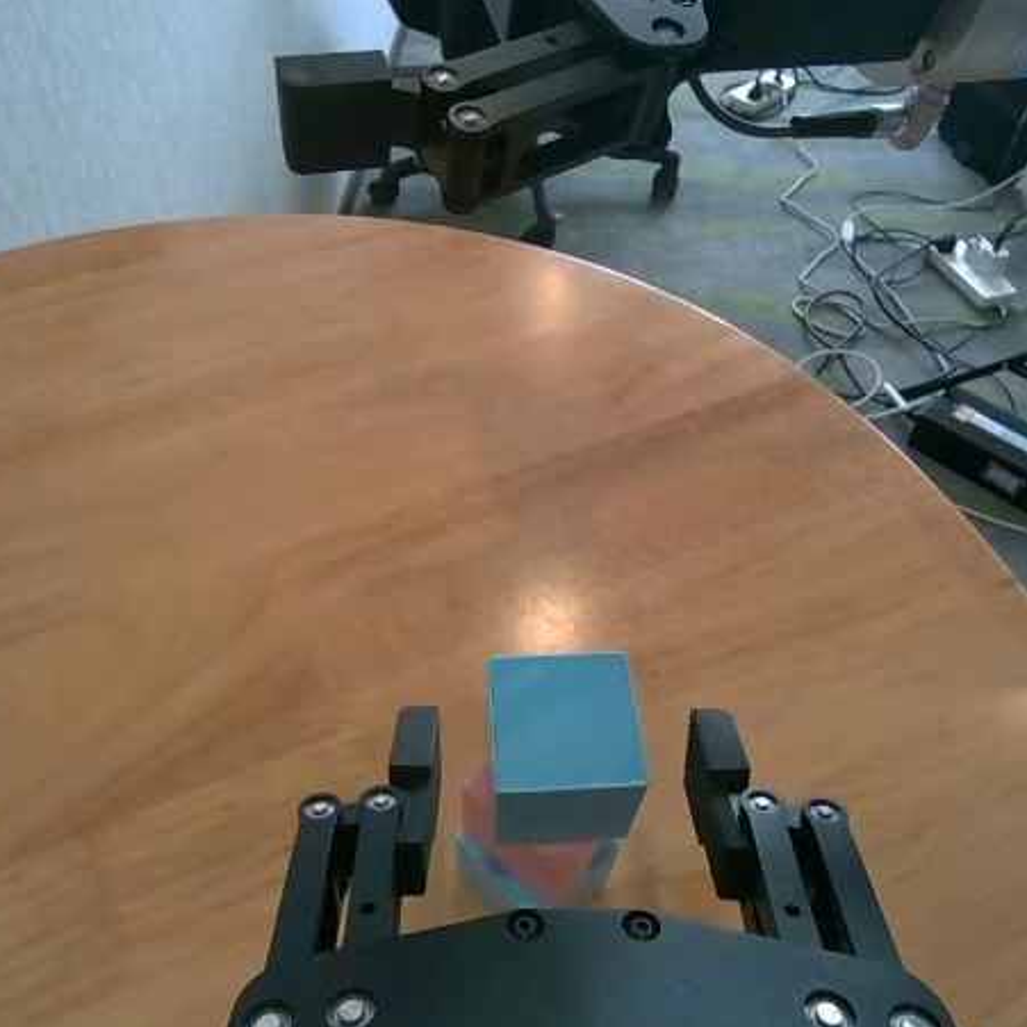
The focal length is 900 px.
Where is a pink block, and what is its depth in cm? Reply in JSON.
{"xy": [552, 868], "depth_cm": 20.8}
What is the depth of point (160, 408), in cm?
36.3
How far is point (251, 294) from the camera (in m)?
0.411
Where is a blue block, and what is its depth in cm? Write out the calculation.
Position in the image: (572, 773)
Endpoints: (564, 655), (574, 839)
Size in pixels = sqrt((574 - 564)^2 + (839 - 655)^2) = 184 px
Real size: about 3.7 cm
Distance from the camera = focal length * real size / size in pixels = 900 * 3.7 / 184 = 18.1 cm
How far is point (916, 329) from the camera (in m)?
1.566
